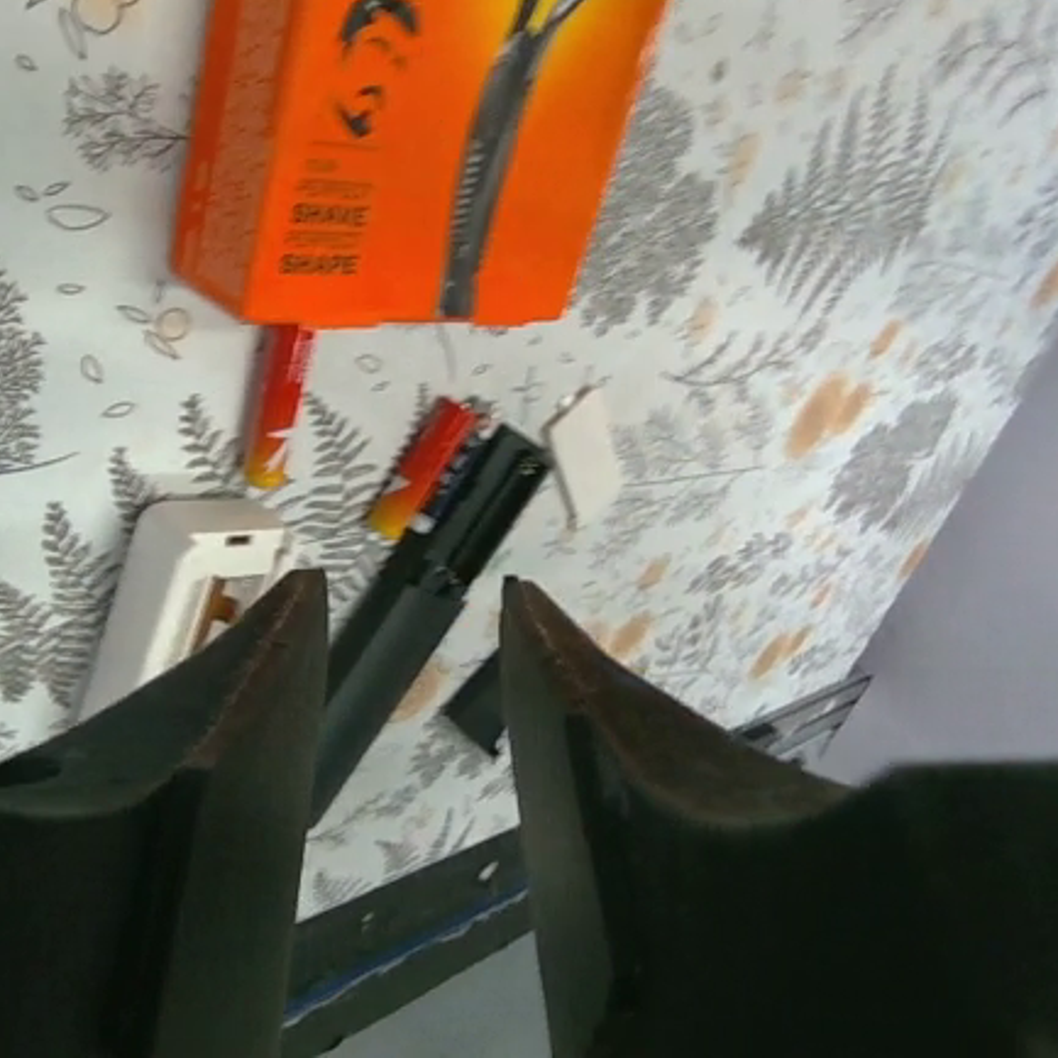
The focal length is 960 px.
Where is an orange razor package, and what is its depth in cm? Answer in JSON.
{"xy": [426, 54], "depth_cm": 17.9}
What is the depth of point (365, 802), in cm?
36.3
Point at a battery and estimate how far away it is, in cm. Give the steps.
Location: (448, 428)
Endpoints: (383, 533), (463, 405)
Size in pixels = sqrt((463 - 383)^2 + (533 - 405)^2) = 151 px
Physical size ≈ 4.3 cm
Depth = focal length * physical size / size in pixels = 960 * 4.3 / 151 = 27.3 cm
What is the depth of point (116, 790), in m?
0.067
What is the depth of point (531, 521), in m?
0.338
